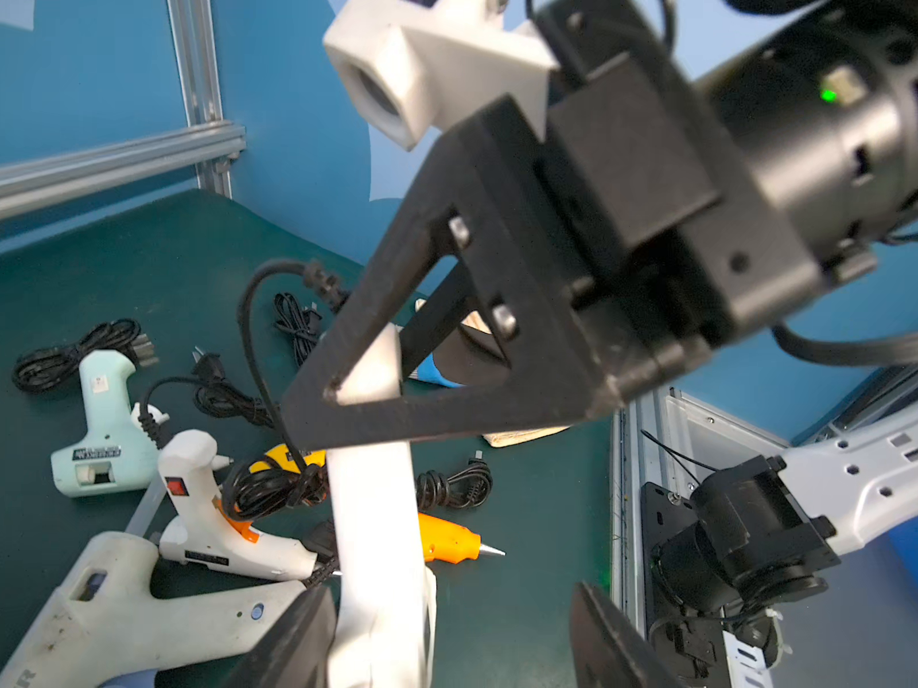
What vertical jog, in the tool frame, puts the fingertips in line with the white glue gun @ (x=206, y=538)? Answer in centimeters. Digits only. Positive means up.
-11.7
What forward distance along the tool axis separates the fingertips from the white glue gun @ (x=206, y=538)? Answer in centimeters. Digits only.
11.6
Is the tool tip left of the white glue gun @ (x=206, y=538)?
no
